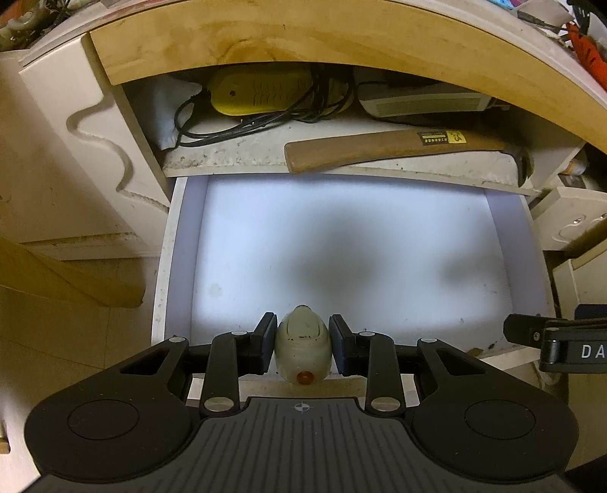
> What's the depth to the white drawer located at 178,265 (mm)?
250 millimeters
